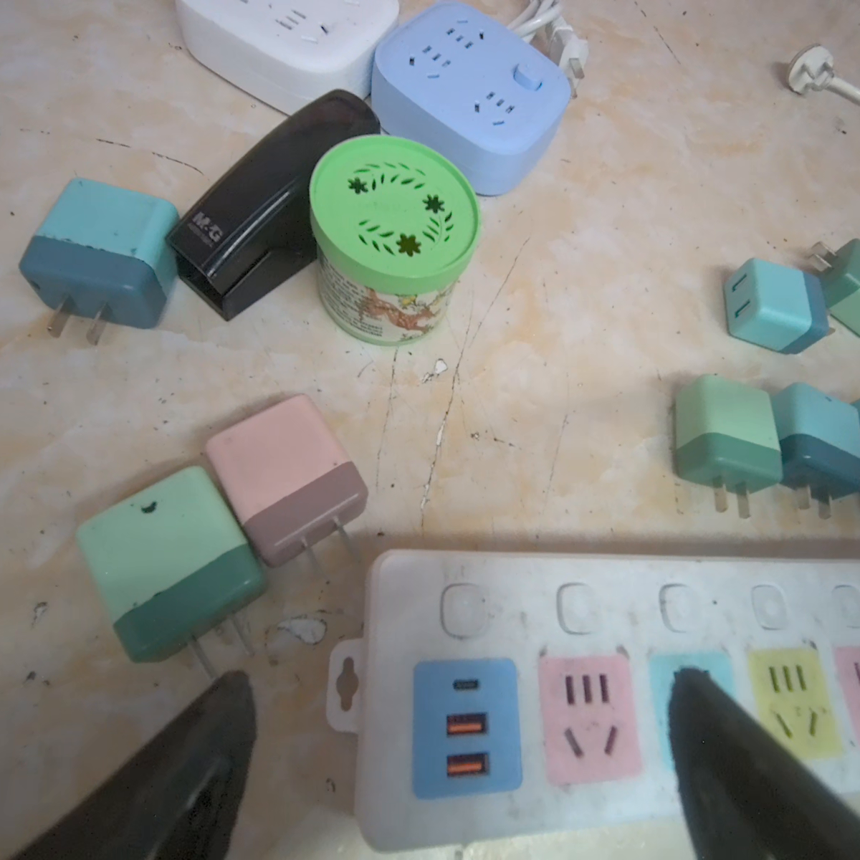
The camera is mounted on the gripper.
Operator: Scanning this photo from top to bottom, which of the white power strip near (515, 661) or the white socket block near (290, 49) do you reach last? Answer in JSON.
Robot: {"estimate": "the white power strip"}
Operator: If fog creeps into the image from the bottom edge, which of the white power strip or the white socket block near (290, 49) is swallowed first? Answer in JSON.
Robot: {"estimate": "the white power strip"}
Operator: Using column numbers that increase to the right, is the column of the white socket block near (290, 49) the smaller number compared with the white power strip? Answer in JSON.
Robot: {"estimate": "yes"}
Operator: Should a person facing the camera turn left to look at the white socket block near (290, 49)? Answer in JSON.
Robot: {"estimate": "no"}
